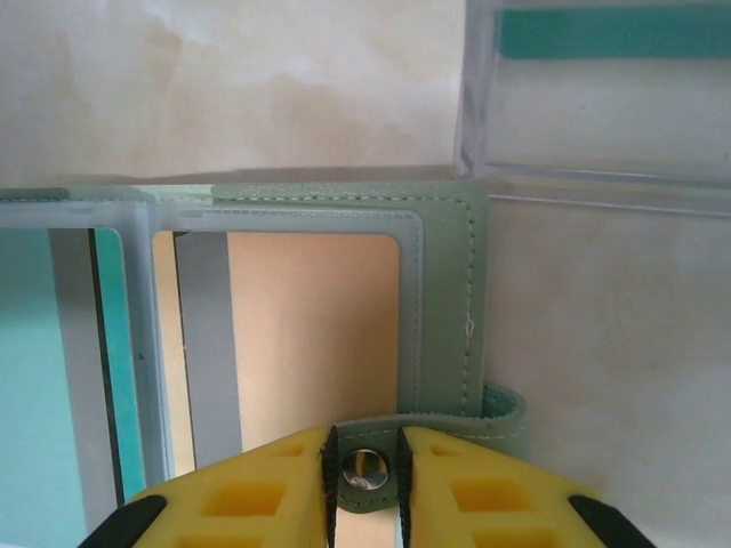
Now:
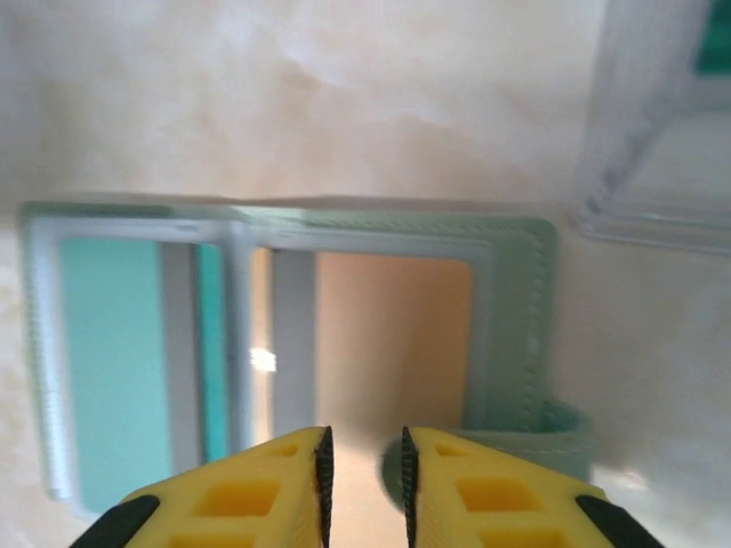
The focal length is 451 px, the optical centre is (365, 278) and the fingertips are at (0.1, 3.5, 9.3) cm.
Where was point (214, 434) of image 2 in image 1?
[125, 442]
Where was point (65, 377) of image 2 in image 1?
out of view
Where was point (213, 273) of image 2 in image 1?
[113, 261]
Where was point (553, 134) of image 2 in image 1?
[428, 86]
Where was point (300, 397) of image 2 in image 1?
[220, 395]
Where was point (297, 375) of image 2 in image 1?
[213, 370]
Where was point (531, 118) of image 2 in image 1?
[406, 70]
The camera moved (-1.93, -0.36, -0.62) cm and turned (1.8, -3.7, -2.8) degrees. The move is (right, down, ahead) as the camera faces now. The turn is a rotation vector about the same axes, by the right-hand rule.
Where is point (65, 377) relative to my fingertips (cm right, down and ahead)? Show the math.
Same point in image 1: out of view, so can't triangulate
Depth ≈ 15.2 cm
Right of the camera ≈ -10.3 cm
Down from the camera ≈ 3.4 cm
Offset = (right, down, depth) - fingertips = (-10.3, 3.4, 15.2) - (0.1, 3.5, 9.3) = (-10.4, -0.1, 5.9) cm
Would the fingertips close on that exact spot? no
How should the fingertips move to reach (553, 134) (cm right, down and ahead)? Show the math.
Same point in image 1: (428, 86)
Lens distortion: small
Corrected for the turn = (428, 86) rotated by (-1.8, 3.7, 2.8) degrees = (466, 104)
Shift in x = 466 - 553 = -87 px
Pixels from centre = 466 - 365 = 101 px
Depth = (focal length × move right - pixels from centre × move ahead) / shift = (451 × (-1.93) - 101 × (-0.62)) / (-87) = (-870.43 - (-62.62)) / (-87) = -807.81 / (-87) = 9.3 cm
Right of the camera = (x - centre x) × depth / focal length = (553 - 365) × 9.3 / 451 = 3.9 cm
Down from the camera = (y - centre y) × depth / focal length = (134 - 278) × 9.3 / 451 = -3.0 cm
Offset = (right, down, depth) - fingertips = (3.9, -3.0, 9.3) - (0.1, 3.5, 9.3) = (3.8, -6.5, 0.0) cm
Would the fingertips close on that exact spot? no
